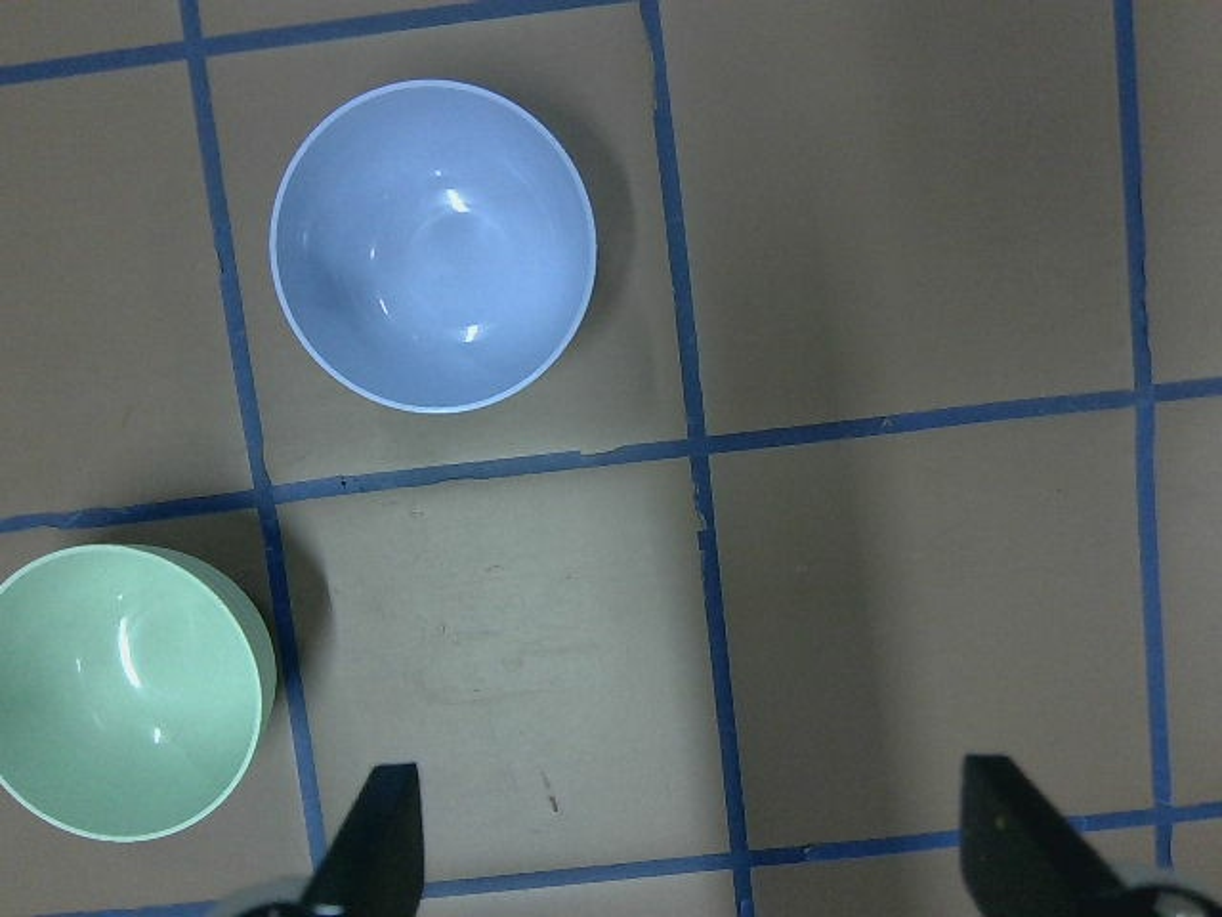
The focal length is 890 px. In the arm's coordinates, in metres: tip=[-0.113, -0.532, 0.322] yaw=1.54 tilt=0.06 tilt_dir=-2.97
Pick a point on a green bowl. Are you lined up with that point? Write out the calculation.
Green bowl: at (138, 663)
Where the gripper would land: (651, 533)
Error right in the picture ≈ -0.288 m
Error up in the picture ≈ -0.069 m
Picture right, in the arm's axes = (cos(yaw), sin(yaw)) = (cos(1.54), sin(1.54)) = (0.031, 1.000)
Picture up, in the arm's axes = (-sin(yaw), cos(yaw)) = (-1.000, 0.031)
Move = error right × picture right + error up × picture up = -0.288 × (0.031, 1.000) + (-0.069) × (-1.000, 0.031) = (0.060, -0.290) m
Goal = tip + move = (-0.113, -0.532) + (0.060, -0.290) = (-0.053, -0.822) m
Length of the move = √(0.060² + (-0.290)²) = 0.296 m
Lined up (within 0.02 m)? 0.296 ≥ 0.02, so no
